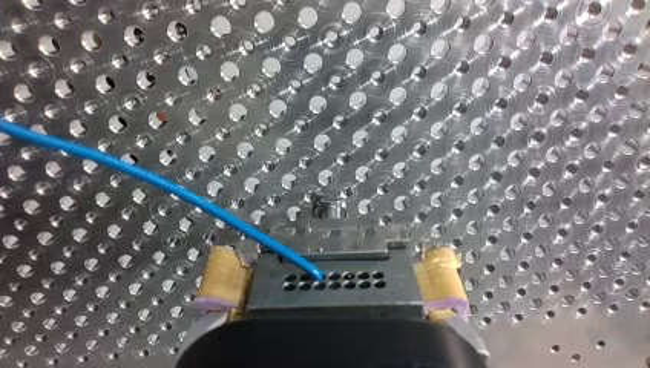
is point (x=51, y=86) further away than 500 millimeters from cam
No.
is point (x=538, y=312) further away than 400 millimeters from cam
No.
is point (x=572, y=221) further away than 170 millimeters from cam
Yes.
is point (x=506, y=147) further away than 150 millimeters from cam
Yes.
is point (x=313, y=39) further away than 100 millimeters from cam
Yes.
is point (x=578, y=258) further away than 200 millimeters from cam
Yes.
